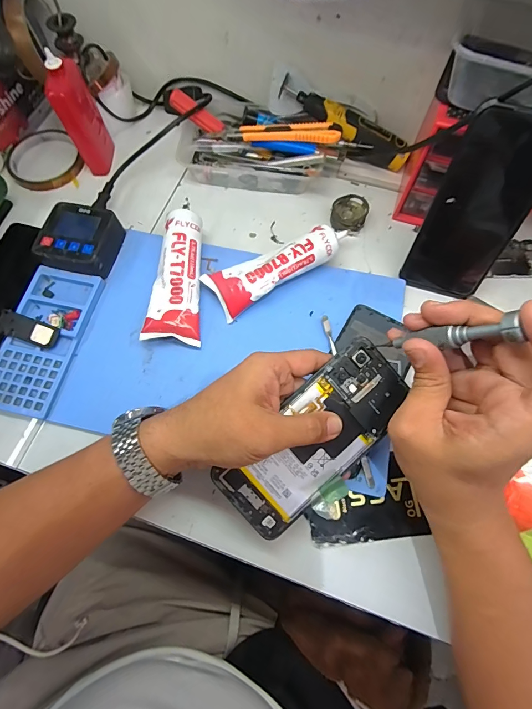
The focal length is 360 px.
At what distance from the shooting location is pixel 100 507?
0.26 meters

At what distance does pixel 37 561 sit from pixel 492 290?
0.49 meters

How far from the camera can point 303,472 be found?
0.905 ft

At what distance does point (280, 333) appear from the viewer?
359 millimetres

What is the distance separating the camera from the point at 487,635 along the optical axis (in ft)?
0.74

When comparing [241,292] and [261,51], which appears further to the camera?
[261,51]

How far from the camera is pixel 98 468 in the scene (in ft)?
0.83

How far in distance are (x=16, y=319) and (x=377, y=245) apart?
38.8 centimetres

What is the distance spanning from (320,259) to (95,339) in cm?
24.0

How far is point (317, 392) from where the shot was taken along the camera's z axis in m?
0.28

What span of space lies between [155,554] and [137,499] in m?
0.26

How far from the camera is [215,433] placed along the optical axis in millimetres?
239

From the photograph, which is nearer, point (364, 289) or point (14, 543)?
point (14, 543)

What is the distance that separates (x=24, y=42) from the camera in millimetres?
404

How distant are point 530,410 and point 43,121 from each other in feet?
2.06

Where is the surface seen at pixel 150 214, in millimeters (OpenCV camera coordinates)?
(-137, -167, 422)

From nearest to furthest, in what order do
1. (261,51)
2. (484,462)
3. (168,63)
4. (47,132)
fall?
(484,462) → (261,51) → (168,63) → (47,132)

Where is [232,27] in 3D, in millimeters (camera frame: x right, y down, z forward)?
(-37, -359, 391)

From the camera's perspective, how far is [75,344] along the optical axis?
351 millimetres

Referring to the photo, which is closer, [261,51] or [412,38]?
[412,38]

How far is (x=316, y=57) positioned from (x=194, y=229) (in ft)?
0.75

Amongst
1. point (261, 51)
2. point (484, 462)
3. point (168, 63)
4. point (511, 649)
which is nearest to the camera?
point (484, 462)

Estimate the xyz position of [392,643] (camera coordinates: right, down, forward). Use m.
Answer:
(0.127, 0.291, 0.357)
